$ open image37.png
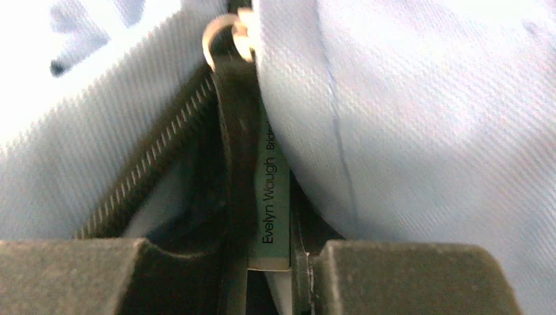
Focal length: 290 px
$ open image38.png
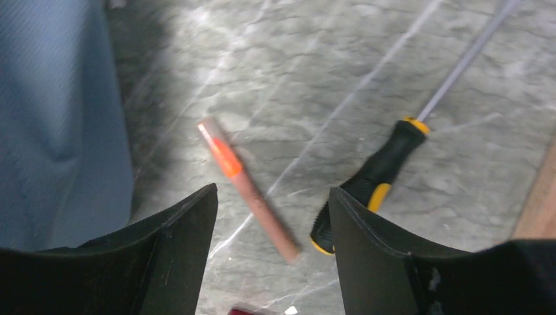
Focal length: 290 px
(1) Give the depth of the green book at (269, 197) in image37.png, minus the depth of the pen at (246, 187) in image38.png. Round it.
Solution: -8 cm
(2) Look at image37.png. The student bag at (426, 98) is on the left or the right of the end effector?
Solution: right
